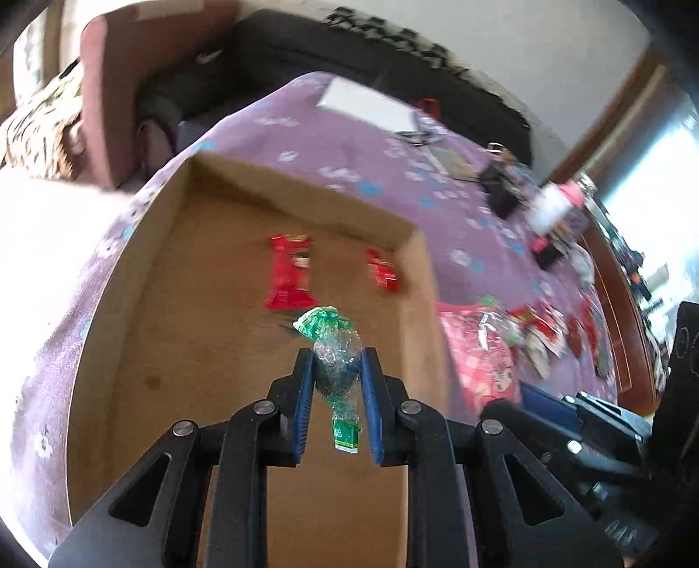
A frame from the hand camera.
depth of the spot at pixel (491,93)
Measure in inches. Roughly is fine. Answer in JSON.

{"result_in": 44}

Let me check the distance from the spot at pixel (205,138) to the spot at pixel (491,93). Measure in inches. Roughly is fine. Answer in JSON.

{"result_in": 67}

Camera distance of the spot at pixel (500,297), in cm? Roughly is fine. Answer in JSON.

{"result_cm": 29}

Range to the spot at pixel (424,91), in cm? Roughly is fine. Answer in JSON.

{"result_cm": 105}

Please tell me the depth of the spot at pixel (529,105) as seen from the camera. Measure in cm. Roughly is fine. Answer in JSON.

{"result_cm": 108}

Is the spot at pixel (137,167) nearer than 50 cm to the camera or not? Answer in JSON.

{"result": false}

